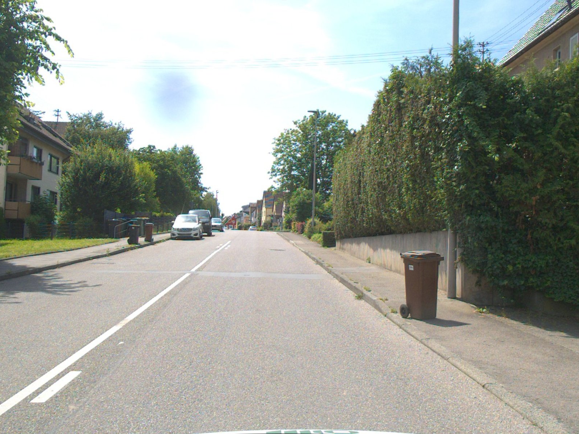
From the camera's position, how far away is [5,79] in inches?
610

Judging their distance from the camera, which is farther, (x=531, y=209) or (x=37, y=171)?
(x=37, y=171)

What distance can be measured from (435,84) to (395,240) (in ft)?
18.7

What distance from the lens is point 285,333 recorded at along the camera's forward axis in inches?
304

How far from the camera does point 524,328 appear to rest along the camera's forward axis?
7841 millimetres

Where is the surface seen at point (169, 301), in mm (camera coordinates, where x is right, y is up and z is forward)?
(-2109, -1407, 10226)

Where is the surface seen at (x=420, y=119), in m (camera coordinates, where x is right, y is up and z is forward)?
(2.50, 1.77, 11.21)

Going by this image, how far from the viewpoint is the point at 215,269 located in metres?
16.6

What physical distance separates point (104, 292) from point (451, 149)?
6.97m

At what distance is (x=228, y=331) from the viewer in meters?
7.82

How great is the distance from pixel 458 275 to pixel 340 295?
2461mm

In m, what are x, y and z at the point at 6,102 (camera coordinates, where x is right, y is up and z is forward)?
(-8.03, 3.10, 16.43)

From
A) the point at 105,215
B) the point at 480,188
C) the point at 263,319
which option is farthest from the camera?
the point at 105,215

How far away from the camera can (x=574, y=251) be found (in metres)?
9.63

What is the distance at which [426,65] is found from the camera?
35.7 ft

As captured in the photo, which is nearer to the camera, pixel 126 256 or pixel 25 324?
pixel 25 324

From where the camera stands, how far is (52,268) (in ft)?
53.0

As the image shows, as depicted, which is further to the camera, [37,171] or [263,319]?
[37,171]

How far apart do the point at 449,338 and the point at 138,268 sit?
36.4ft

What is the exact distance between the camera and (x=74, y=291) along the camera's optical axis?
37.1ft

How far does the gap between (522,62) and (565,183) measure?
6.60 ft

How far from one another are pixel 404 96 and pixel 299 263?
27.4 feet

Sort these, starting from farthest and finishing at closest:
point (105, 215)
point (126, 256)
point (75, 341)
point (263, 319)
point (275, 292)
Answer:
point (105, 215) → point (126, 256) → point (275, 292) → point (263, 319) → point (75, 341)
